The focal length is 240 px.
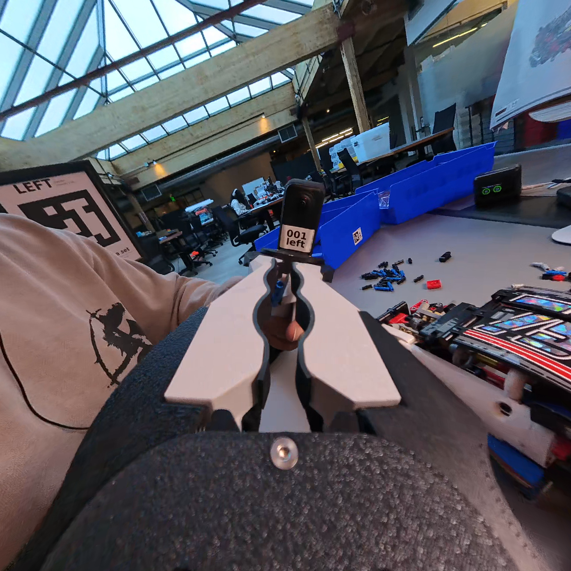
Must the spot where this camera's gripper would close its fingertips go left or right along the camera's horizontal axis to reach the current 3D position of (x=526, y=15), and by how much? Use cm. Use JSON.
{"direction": "right", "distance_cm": 32.1}

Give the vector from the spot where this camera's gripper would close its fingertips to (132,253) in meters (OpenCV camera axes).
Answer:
(-0.467, -0.084, 0.579)

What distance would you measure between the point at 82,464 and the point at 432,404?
0.271 ft

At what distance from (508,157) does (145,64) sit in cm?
693.7

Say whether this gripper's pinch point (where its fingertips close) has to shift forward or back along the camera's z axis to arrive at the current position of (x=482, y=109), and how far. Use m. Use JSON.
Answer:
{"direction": "forward", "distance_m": 4.045}

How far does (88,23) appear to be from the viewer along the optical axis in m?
3.998

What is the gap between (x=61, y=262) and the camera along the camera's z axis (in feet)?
0.925

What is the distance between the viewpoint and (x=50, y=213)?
58.6cm

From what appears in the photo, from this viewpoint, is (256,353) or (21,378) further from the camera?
(21,378)

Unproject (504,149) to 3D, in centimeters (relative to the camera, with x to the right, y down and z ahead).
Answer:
(372.5, -231.1, 406.9)

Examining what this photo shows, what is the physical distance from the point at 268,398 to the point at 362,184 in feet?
12.318

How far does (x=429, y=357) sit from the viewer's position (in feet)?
0.574

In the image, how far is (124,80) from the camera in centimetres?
498.8

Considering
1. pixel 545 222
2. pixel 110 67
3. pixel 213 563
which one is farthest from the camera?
pixel 110 67

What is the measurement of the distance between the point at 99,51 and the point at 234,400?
6.937 m

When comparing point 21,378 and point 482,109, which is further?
point 482,109

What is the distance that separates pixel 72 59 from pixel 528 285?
22.739 ft

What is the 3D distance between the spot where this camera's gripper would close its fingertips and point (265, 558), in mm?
129

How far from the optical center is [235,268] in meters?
3.891

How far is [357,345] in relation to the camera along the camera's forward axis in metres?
0.080

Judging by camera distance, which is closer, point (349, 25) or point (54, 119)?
point (349, 25)

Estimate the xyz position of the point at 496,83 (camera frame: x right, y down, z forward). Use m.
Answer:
(3.283, -3.144, 3.733)

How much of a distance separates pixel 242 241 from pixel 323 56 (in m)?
4.414

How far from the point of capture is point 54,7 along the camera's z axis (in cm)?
358.3

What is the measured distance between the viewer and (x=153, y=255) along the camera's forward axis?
3.547 metres

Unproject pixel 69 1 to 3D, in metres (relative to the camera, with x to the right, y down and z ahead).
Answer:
(-3.284, -4.317, 3.647)

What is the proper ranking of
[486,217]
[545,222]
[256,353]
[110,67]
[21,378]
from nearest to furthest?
1. [256,353]
2. [21,378]
3. [545,222]
4. [486,217]
5. [110,67]
